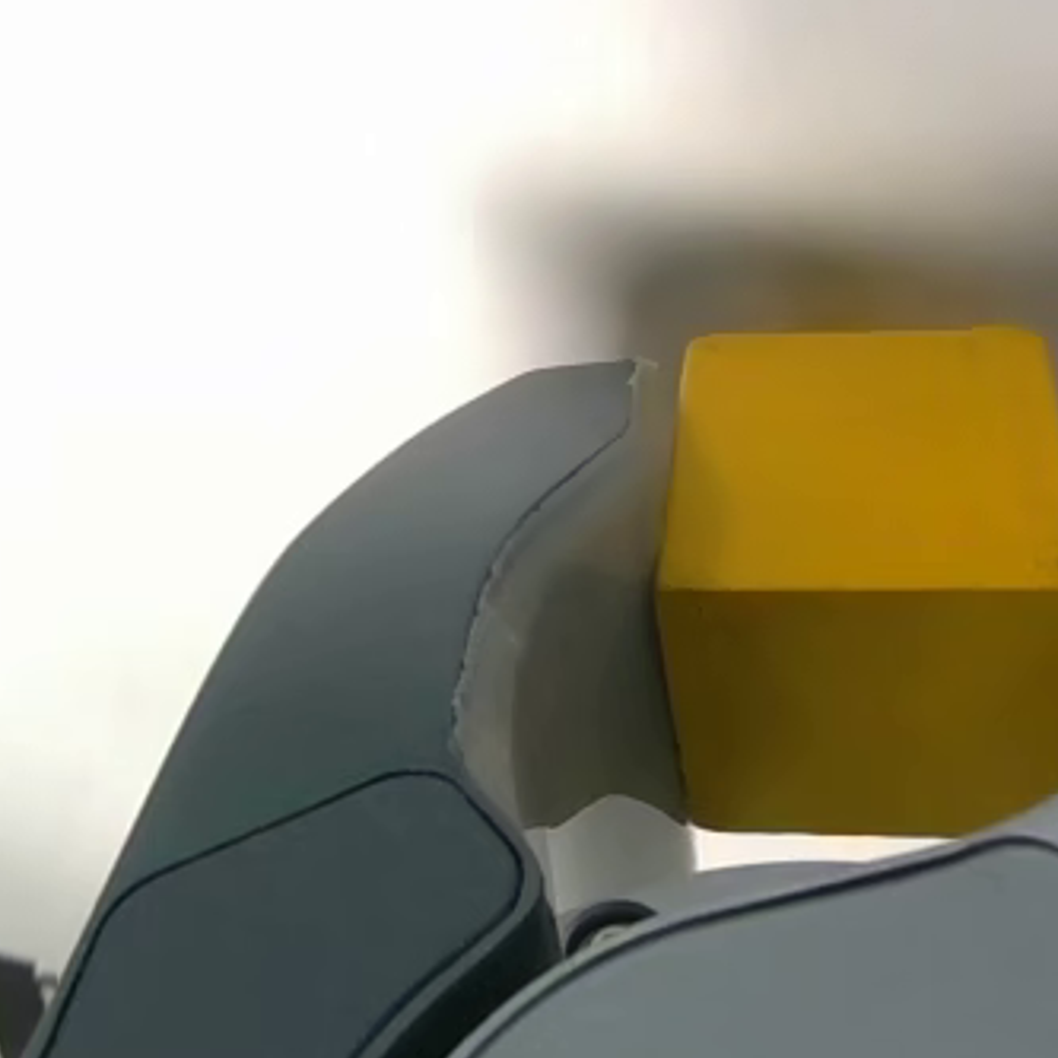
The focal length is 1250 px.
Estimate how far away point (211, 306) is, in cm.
16.7
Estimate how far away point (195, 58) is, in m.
0.144
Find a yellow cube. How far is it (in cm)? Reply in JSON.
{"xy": [881, 579], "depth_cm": 10.8}
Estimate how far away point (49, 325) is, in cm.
17.3
